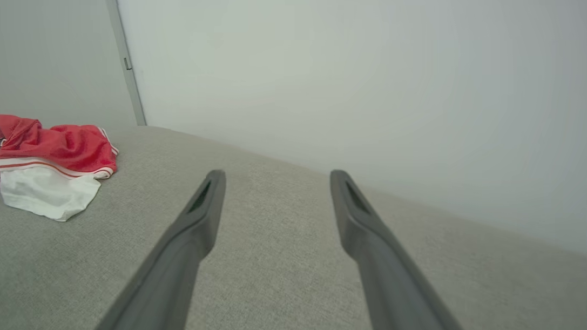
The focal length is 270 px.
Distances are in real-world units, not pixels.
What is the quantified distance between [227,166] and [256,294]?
25.4 cm

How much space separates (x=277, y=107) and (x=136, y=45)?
0.499 metres

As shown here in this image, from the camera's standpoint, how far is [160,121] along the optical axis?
853 mm

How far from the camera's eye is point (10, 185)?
32.3cm

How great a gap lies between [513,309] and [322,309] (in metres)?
0.193

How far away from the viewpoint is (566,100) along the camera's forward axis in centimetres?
41.2

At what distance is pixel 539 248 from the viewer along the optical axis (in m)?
0.362

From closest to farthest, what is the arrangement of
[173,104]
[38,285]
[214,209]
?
[214,209] < [38,285] < [173,104]

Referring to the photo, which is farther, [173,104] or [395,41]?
[173,104]

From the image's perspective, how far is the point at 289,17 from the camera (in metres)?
0.535

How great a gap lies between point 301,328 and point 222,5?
2.108ft

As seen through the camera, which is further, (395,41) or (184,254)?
(395,41)

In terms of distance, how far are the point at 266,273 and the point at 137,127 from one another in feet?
1.749

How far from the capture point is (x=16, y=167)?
332 mm

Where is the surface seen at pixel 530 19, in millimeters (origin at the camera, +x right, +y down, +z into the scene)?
(350, -215, 393)

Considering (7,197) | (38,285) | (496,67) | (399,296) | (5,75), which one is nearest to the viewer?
(399,296)

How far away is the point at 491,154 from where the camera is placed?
48.6 centimetres

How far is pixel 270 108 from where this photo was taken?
0.644 meters

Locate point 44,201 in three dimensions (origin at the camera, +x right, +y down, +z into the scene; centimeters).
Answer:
(-34.1, 5.0, 32.6)

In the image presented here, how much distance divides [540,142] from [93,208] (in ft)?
2.282

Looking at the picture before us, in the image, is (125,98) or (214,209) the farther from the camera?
(125,98)

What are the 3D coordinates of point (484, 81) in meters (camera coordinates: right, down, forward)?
(0.314, -0.138, 0.447)

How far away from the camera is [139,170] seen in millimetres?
423
